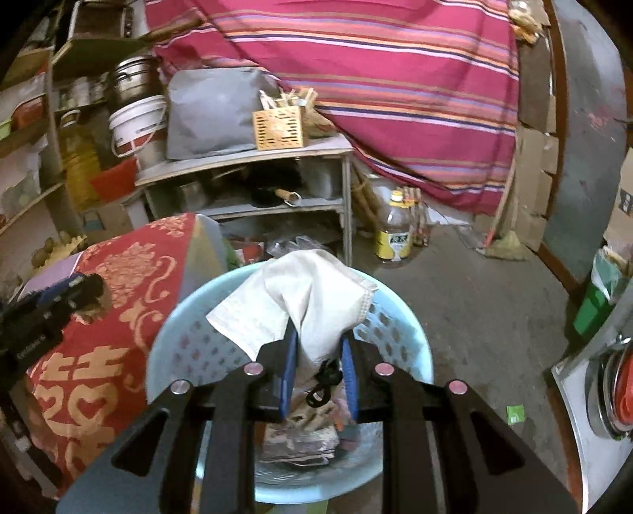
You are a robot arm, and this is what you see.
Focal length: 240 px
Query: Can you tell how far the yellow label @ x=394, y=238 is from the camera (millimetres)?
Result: Its depth is about 968mm.
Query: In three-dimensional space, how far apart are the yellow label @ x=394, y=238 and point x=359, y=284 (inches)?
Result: They're about 36.4in apart.
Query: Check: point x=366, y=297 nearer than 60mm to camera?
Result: no
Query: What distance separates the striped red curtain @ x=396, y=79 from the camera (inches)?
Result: 30.4in.
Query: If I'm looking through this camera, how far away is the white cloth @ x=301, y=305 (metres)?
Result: 0.111m, roughly.
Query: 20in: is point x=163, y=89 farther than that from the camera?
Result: yes
